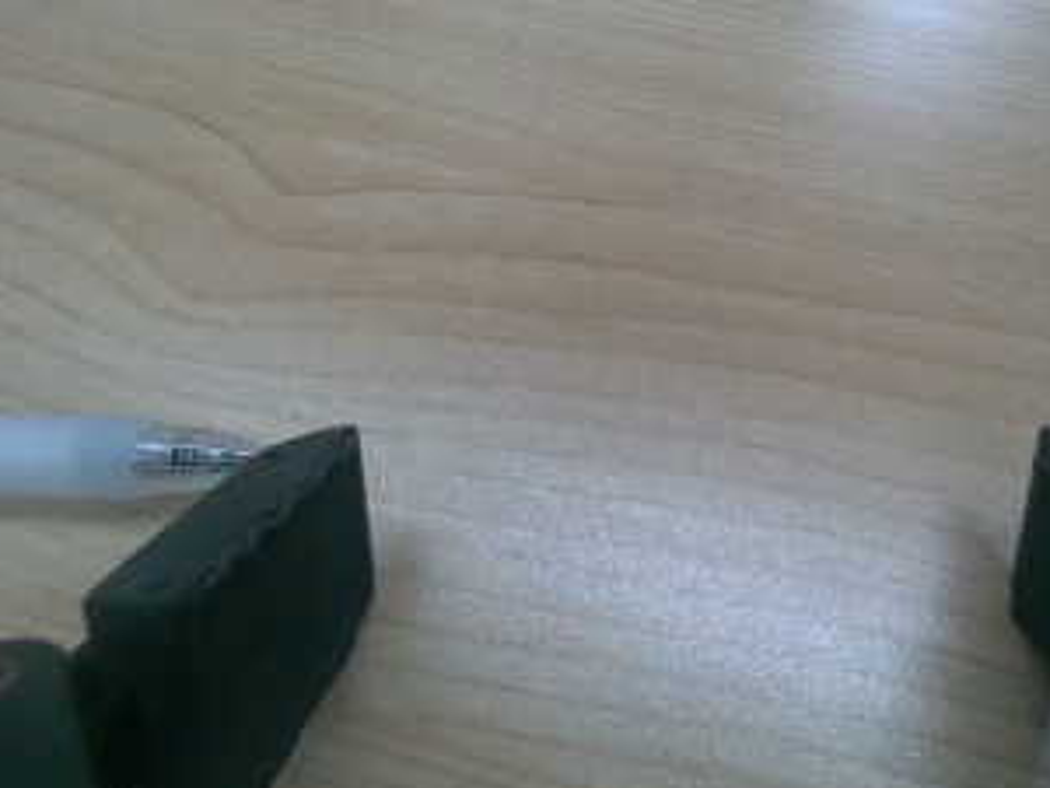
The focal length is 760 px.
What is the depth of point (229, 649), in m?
0.062
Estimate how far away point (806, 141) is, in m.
0.140
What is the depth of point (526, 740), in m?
0.093
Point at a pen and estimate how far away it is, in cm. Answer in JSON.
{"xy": [50, 457], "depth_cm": 10.0}
